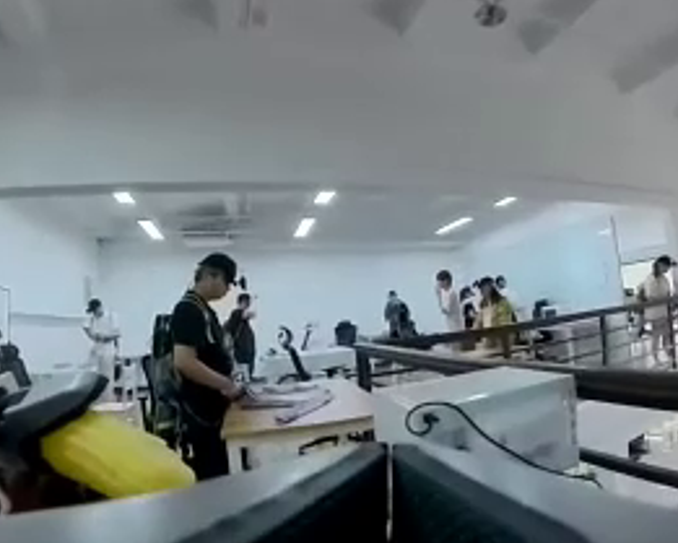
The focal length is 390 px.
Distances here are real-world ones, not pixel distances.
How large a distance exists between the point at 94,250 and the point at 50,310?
104.4 cm

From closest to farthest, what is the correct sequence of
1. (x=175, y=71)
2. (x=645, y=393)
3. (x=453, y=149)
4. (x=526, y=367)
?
(x=645, y=393)
(x=526, y=367)
(x=175, y=71)
(x=453, y=149)

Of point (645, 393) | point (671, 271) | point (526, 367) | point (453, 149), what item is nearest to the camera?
point (645, 393)

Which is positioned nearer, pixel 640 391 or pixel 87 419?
pixel 87 419

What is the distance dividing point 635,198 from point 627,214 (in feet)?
4.136

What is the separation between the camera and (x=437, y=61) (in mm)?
2804

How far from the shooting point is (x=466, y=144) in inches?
110.04

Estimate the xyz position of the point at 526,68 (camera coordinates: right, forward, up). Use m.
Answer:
(1.685, 3.054, 1.866)

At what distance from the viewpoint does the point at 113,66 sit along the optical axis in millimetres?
2203

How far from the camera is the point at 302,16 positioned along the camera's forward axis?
8.254ft

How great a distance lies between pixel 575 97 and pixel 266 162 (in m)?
3.055

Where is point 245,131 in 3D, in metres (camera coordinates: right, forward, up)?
(-0.605, 2.383, 0.874)

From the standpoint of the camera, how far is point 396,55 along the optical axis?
2710mm

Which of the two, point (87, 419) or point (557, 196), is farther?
point (557, 196)

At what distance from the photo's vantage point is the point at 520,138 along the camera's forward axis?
2.946 metres

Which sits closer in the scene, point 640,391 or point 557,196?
point 640,391

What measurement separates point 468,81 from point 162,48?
7.596ft

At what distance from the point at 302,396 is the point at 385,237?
3293mm

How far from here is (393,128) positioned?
2.649 metres

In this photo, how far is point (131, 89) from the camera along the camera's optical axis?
222.8cm

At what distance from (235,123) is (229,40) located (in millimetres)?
629

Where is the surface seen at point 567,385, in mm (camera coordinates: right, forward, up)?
(490, 755, -259)

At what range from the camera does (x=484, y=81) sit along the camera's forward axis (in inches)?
114.58
